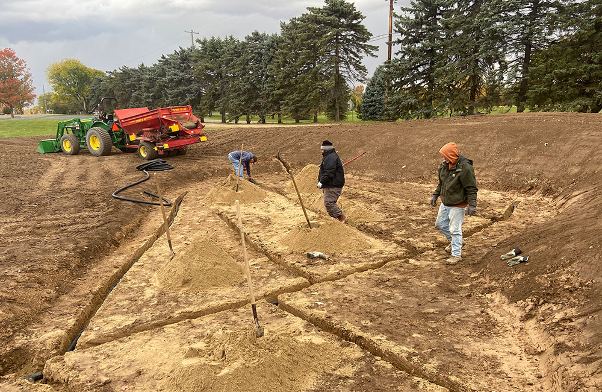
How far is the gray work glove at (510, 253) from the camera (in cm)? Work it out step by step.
Opposite edges: (501, 259), (520, 249)
Actual size ≈ 29.7 cm
Size in the image = √((520 - 501)² + (259 - 249)²) = 21 px
Focal length ≈ 360 px
Distance from the camera = focal length × actual size / size in the image = 360 × 29.7 / 21 = 509.1 cm
